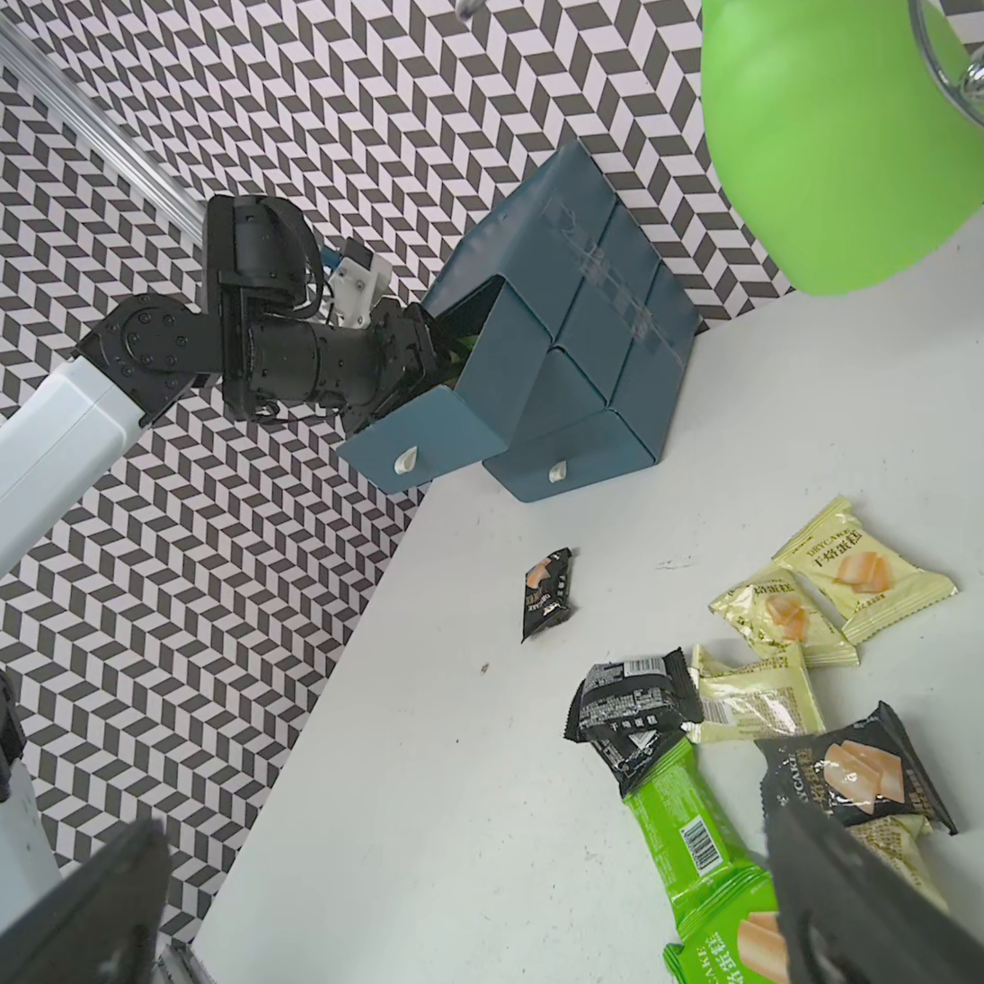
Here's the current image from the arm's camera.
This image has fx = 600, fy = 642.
With respect to the gripper tips, the lateral displacement of the black cookie packet at (635, 700) is 12.1 cm right.
The approach depth from the fingertips to the black cookie packet at (635, 700) is about 21.1 cm.
